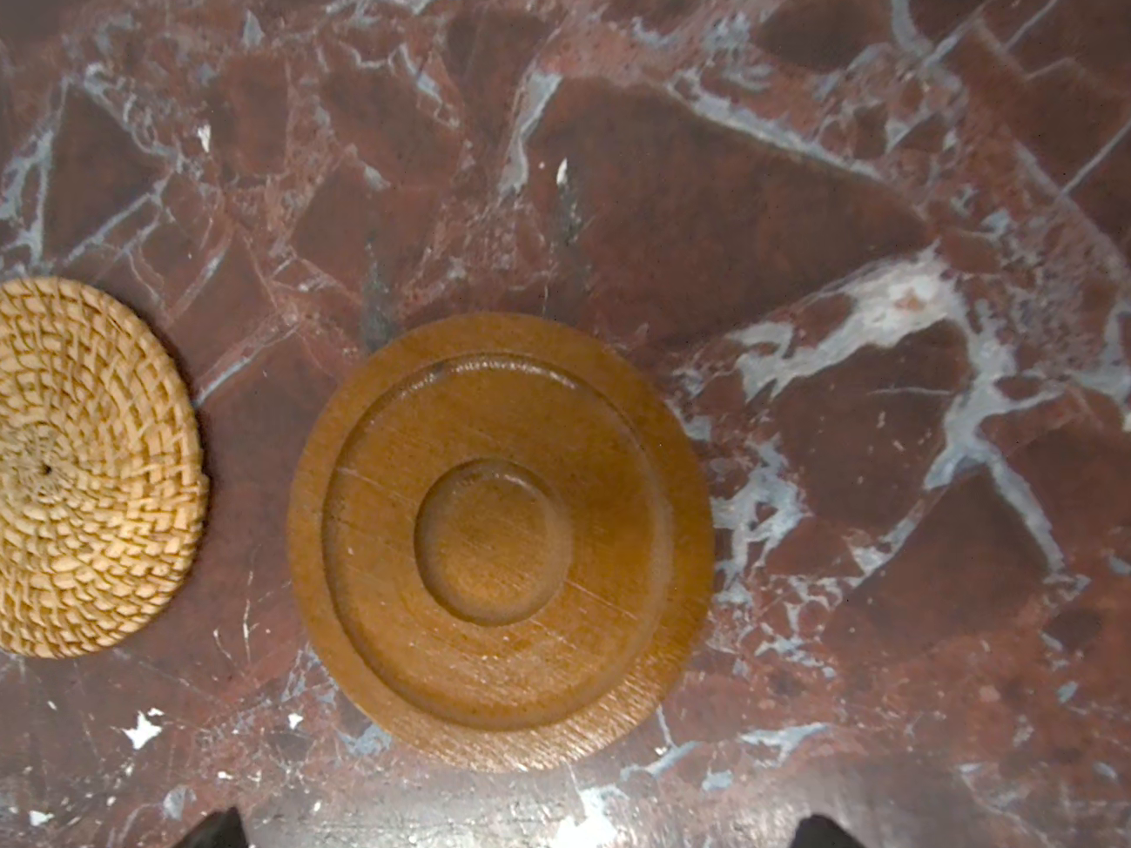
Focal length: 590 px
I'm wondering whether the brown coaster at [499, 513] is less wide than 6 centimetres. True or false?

False

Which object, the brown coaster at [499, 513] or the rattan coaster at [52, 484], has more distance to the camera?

The rattan coaster

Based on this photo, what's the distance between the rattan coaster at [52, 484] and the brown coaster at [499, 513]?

13.7 centimetres

